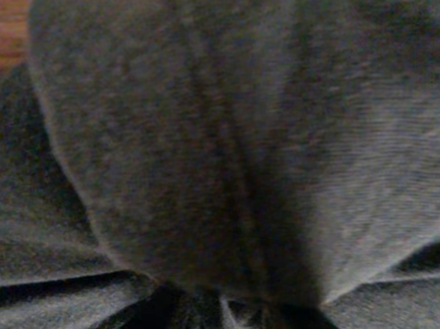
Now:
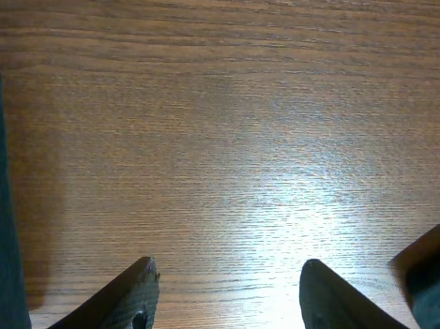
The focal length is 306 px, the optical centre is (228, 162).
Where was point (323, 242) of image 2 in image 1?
out of view
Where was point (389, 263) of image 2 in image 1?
out of view
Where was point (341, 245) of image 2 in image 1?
out of view
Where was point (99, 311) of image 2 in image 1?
on the gripper
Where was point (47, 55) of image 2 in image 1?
out of view
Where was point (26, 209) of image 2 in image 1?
out of view
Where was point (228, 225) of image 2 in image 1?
out of view
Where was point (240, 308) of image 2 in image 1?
out of view
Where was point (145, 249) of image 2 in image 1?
out of view
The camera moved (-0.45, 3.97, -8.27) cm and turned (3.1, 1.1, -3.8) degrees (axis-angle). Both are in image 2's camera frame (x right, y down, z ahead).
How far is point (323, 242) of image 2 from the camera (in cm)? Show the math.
Same point in image 1: out of view, so can't triangulate
Depth by eye ~ 21.9 cm
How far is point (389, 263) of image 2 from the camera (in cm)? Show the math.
Same point in image 1: out of view, so can't triangulate
Depth by eye ~ 23.8 cm
